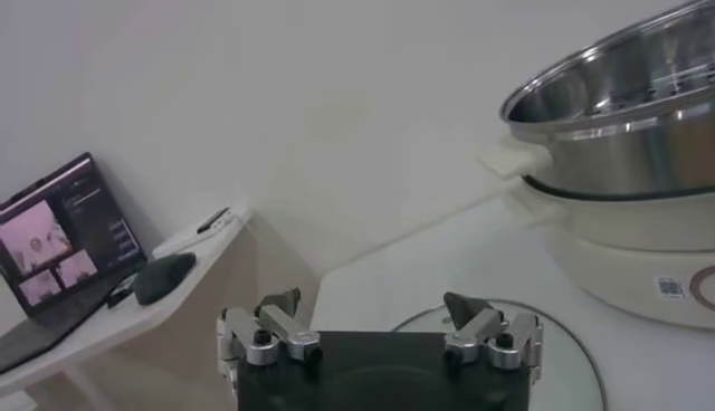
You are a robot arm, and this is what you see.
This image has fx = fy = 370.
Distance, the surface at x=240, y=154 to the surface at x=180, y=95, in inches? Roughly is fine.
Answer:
Approx. 6 in
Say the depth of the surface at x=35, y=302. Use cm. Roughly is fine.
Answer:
Approx. 83 cm
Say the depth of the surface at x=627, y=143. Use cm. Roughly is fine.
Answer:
Approx. 27 cm
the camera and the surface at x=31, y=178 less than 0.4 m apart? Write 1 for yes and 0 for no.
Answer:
0
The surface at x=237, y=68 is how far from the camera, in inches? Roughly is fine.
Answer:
Approx. 26 in
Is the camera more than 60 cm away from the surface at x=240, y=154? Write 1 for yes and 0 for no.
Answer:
1
